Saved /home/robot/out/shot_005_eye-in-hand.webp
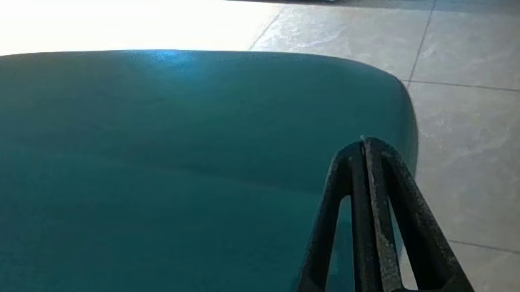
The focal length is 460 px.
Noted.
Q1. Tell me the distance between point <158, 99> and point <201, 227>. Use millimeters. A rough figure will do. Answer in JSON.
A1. {"answer_mm": 127}

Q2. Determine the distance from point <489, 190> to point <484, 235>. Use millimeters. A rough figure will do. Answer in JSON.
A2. {"answer_mm": 138}

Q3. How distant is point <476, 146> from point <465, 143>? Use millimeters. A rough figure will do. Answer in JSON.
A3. {"answer_mm": 31}

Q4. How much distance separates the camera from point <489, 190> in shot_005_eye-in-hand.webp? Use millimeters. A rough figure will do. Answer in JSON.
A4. {"answer_mm": 990}

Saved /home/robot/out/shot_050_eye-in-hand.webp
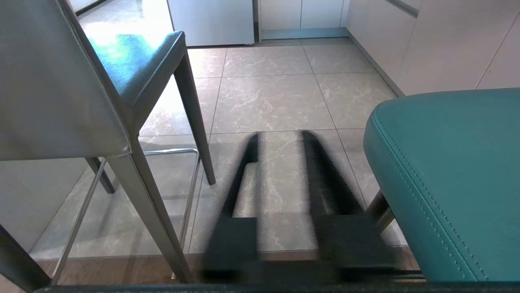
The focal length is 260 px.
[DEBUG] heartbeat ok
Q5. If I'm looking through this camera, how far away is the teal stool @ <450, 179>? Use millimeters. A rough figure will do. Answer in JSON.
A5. {"answer_mm": 214}

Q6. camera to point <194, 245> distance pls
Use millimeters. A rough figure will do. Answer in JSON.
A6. {"answer_mm": 837}

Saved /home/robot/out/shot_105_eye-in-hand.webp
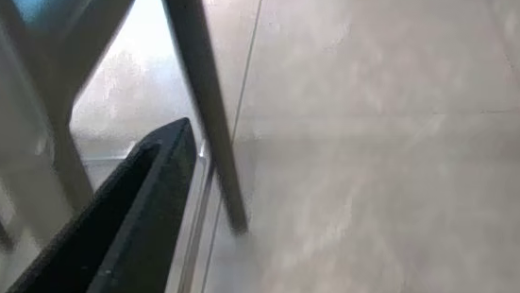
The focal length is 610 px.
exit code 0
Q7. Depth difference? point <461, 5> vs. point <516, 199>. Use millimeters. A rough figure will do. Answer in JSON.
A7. {"answer_mm": 526}

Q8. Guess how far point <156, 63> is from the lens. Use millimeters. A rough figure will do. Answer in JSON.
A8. {"answer_mm": 1490}

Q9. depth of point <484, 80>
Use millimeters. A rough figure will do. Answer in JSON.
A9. {"answer_mm": 1288}

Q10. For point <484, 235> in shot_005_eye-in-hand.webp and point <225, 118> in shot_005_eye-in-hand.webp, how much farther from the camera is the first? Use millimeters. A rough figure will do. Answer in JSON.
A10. {"answer_mm": 604}

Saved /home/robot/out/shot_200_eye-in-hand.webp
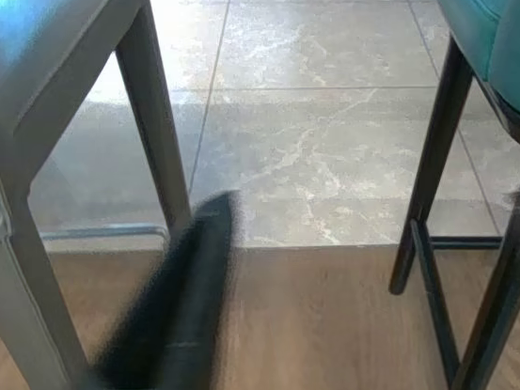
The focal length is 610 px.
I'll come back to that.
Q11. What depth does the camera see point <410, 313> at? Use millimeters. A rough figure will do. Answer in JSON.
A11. {"answer_mm": 988}

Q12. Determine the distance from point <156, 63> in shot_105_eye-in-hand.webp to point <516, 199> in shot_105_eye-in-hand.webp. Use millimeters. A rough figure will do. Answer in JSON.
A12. {"answer_mm": 884}

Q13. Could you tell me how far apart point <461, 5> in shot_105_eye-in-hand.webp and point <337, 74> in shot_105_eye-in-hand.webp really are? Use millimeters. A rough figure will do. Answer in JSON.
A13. {"answer_mm": 446}

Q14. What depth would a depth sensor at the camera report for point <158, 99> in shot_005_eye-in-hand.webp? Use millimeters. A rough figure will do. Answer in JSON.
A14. {"answer_mm": 328}

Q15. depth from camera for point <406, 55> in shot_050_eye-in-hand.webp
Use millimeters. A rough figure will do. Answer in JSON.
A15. {"answer_mm": 1261}

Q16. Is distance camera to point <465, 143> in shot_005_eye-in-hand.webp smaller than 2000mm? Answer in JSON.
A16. {"answer": true}

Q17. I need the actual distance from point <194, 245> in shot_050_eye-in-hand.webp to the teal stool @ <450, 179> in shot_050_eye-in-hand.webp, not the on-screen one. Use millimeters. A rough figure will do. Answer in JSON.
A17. {"answer_mm": 781}

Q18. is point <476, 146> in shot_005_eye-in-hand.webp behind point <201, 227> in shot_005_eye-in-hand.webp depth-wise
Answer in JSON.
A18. {"answer": true}

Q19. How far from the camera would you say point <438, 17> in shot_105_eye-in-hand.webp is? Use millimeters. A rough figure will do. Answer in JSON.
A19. {"answer_mm": 1512}

